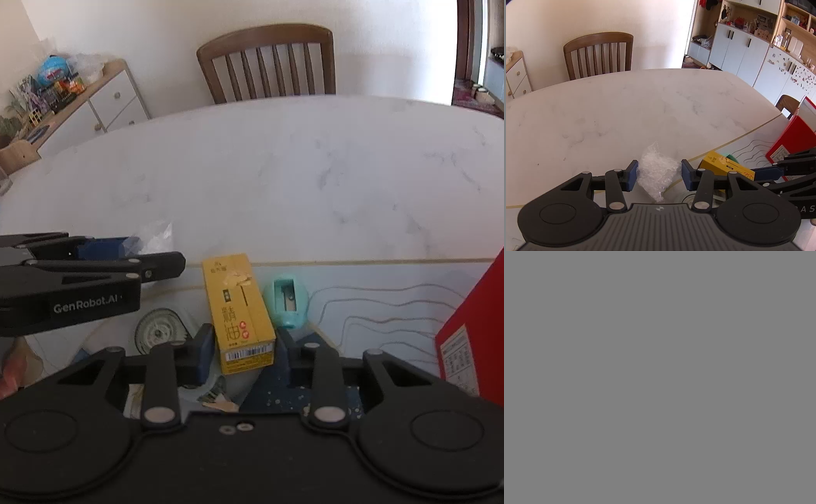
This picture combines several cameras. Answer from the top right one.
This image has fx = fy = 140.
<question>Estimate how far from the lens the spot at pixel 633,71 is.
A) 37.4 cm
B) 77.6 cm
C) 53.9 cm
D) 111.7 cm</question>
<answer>A</answer>
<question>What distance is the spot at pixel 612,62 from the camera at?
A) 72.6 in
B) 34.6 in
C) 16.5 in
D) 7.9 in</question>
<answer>B</answer>
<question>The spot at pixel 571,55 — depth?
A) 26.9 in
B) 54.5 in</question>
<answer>A</answer>
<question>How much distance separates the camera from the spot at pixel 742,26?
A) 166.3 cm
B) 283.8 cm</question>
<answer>A</answer>
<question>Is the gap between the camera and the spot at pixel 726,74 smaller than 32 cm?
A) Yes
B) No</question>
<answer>B</answer>
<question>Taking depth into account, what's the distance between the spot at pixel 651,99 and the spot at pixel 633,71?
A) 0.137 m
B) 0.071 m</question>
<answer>A</answer>
